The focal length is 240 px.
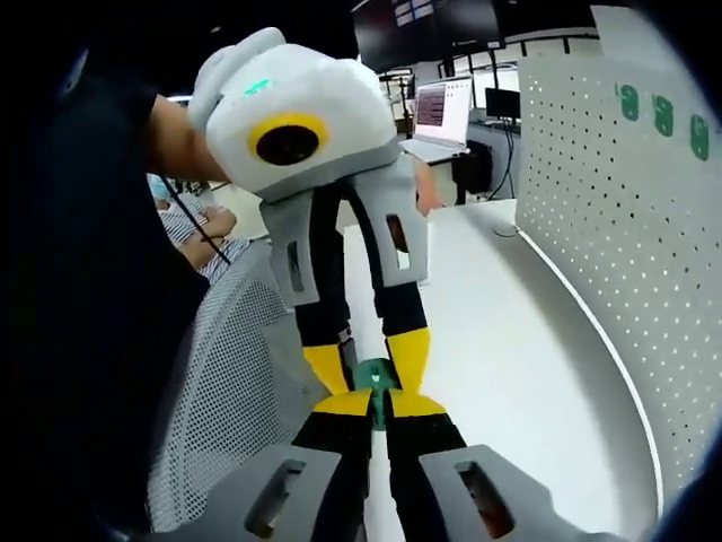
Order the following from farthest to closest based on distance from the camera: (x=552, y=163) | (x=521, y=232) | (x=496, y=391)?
(x=521, y=232), (x=552, y=163), (x=496, y=391)

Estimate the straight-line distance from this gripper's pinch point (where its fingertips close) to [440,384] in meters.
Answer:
0.16

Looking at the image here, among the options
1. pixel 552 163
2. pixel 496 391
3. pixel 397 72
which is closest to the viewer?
pixel 496 391

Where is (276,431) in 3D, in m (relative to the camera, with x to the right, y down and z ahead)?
(-0.099, 0.155, 0.188)

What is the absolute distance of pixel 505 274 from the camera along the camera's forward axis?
370mm

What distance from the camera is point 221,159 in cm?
6.9

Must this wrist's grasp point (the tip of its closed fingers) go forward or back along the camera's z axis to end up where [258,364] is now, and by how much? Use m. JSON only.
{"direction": "forward", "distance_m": 0.095}

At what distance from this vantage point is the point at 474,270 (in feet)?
1.28

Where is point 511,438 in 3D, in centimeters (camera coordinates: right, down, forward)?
(14.7, 17.5, 18.3)

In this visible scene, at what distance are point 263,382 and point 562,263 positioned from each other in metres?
0.47

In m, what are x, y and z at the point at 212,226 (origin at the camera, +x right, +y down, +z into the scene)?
(-0.653, -0.203, 0.779)

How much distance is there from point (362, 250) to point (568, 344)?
1.368 feet

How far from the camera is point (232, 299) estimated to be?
0.22 m

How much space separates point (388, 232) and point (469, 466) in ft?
0.32

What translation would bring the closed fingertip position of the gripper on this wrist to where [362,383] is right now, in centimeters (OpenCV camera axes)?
(-1.8, 0.2, -0.8)

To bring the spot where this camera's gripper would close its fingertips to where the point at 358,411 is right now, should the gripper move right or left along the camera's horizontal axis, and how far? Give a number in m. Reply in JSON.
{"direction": "left", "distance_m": 0.018}

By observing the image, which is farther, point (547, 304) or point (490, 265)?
point (490, 265)

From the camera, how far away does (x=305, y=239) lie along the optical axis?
11.9 centimetres

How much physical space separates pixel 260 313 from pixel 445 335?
0.24 metres

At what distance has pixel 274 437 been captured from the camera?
18.1 cm

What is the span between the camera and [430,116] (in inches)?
27.41

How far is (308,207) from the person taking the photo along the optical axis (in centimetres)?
11.7

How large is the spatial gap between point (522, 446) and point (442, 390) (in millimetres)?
123

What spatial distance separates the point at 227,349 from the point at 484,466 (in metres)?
0.23

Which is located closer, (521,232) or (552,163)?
(552,163)

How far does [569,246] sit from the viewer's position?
295mm

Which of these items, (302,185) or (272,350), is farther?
(272,350)
